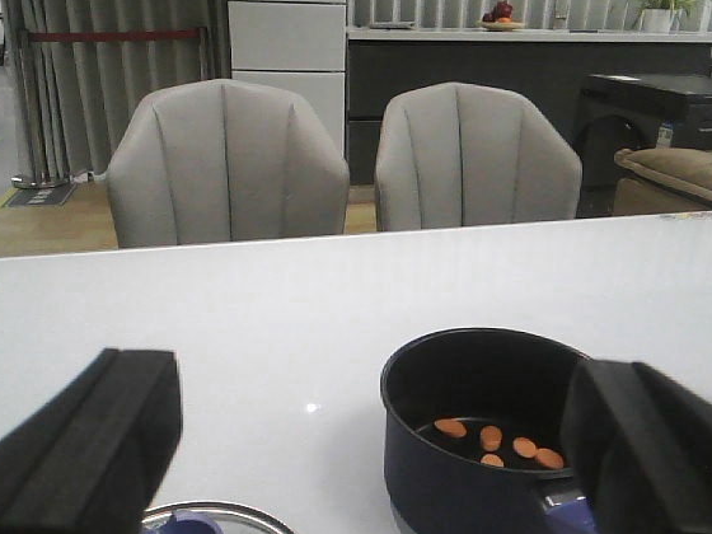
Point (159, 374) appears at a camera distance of 3.9 inches.
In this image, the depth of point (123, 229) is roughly 48.7 inches.
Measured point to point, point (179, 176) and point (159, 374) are 50.3 inches apart.
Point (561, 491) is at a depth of 13.9 inches.
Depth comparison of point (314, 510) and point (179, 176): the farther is point (179, 176).
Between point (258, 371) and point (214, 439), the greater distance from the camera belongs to point (258, 371).
